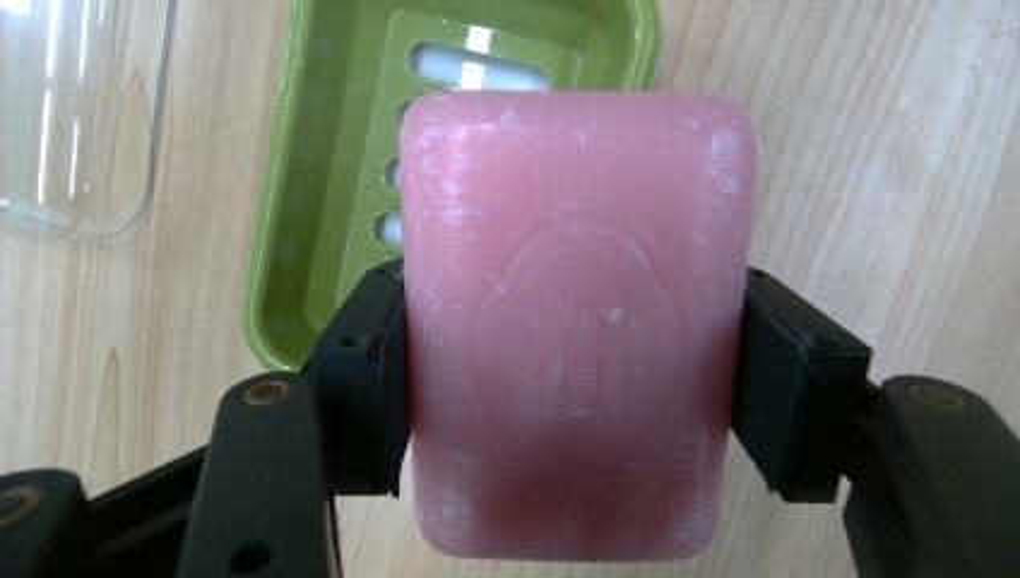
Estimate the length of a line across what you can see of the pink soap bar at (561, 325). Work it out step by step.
Actual size ≈ 4.3 cm
Edge pixels: (410, 324), (737, 328)
Size in the image = sqrt((737 - 410)^2 + (328 - 324)^2) = 327 px
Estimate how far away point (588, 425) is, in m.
0.068
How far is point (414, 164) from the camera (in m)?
0.063
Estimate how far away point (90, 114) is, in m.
0.174
